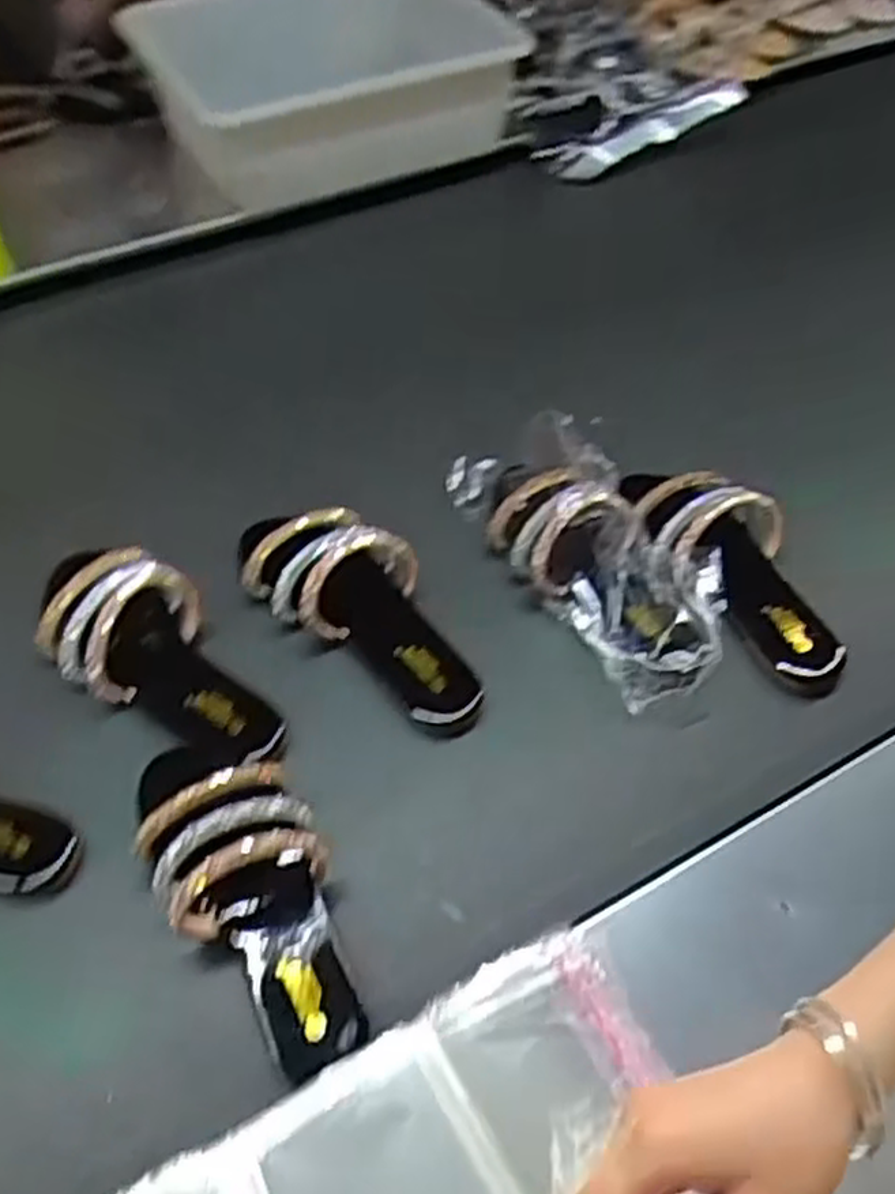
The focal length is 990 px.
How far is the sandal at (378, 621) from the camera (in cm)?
74.8
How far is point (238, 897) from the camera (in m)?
0.59
